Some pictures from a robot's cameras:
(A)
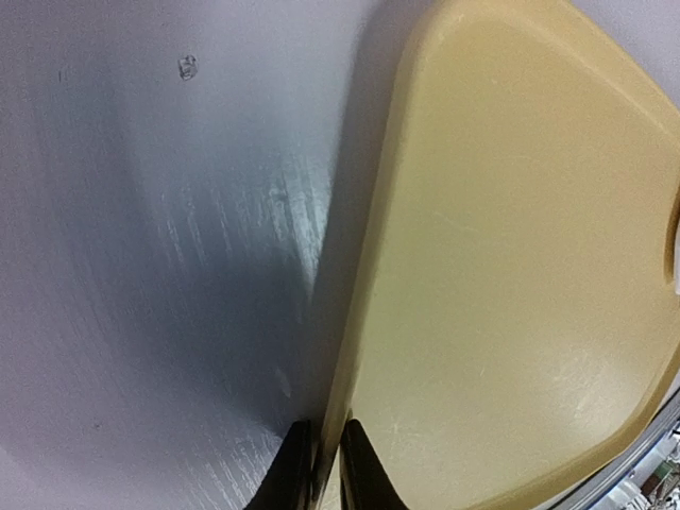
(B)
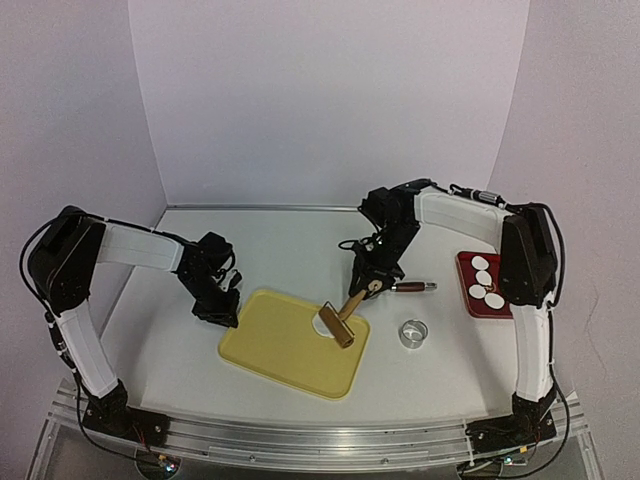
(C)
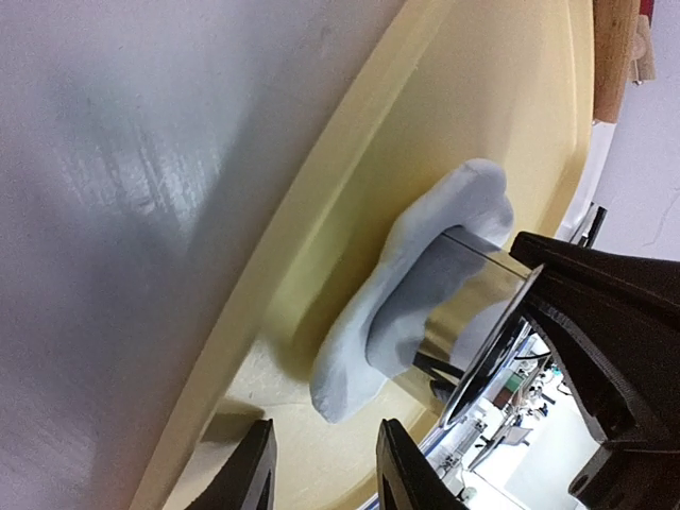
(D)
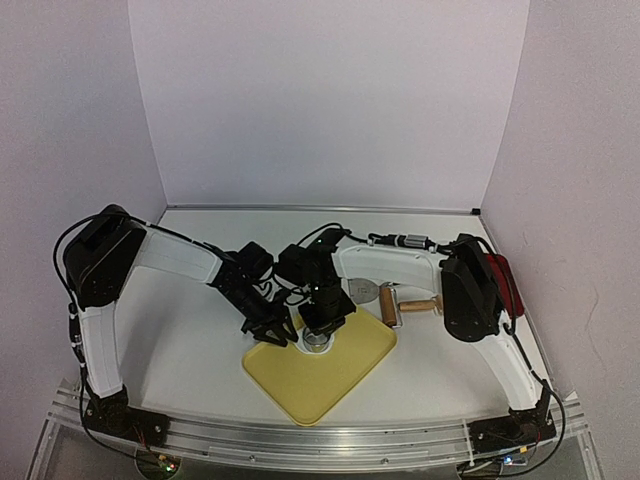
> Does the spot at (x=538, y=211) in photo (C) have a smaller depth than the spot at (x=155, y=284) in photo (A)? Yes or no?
no
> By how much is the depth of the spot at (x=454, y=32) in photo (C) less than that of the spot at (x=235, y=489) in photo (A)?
25 millimeters
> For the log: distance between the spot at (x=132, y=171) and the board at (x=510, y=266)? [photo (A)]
about 99 millimeters
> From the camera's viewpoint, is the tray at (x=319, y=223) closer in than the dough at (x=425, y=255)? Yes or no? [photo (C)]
yes
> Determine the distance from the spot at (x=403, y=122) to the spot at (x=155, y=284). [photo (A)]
about 62 millimeters
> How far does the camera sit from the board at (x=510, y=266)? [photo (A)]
about 97 millimeters
